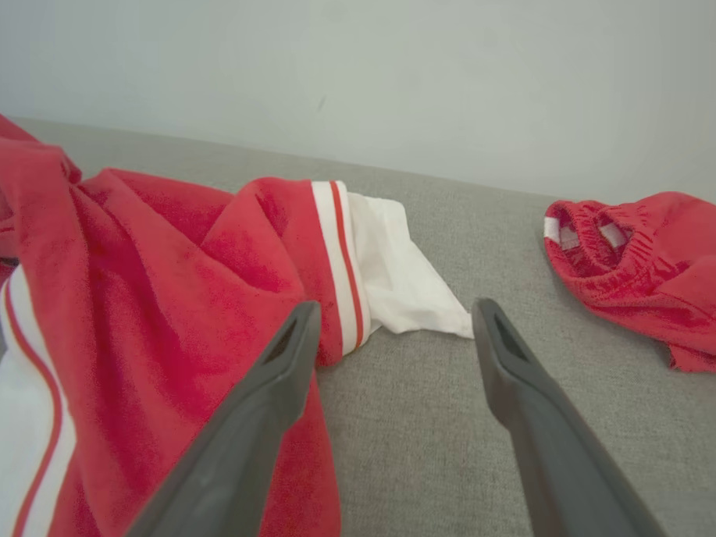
distance from the surface at <179, 289> to the surface at <664, 325> is roughly 250 mm
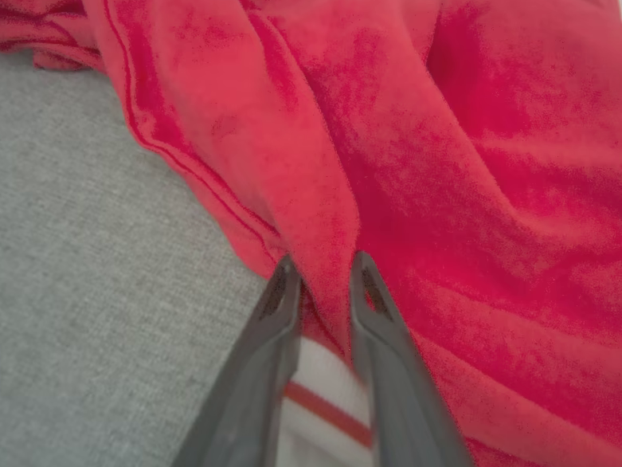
distance from the surface at <198, 207> to the surface at <114, 450> is roughly 72 mm
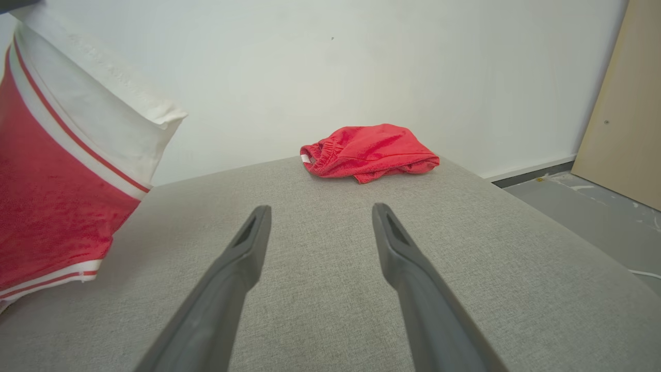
distance from the surface at <292, 95> to the surface at <540, 269> is roughly 577 mm
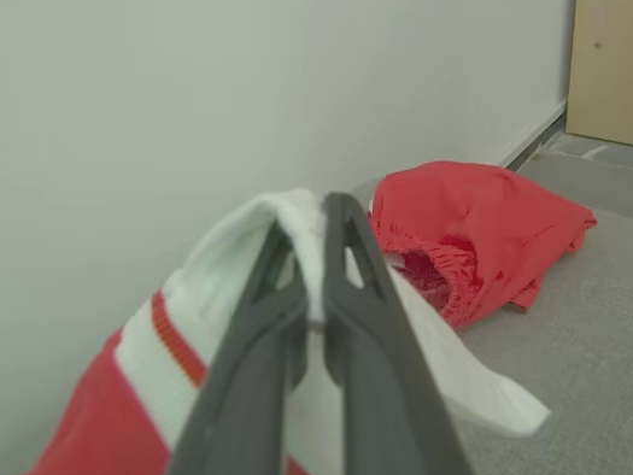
distance from the surface at <479, 82> to the surface at <361, 145> is roughly 334 mm
